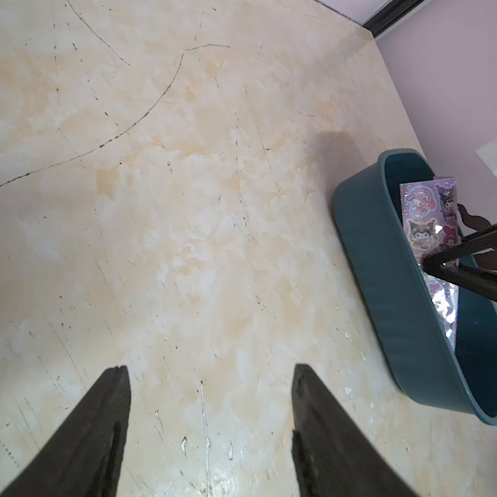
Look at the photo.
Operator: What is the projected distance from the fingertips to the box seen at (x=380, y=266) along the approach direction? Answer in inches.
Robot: about 7 inches
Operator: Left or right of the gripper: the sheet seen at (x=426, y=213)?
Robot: right
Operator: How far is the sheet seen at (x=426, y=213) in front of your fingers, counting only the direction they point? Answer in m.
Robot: about 0.22 meters
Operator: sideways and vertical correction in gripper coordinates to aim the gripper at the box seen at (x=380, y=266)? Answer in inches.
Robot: right by 7 inches and down by 4 inches
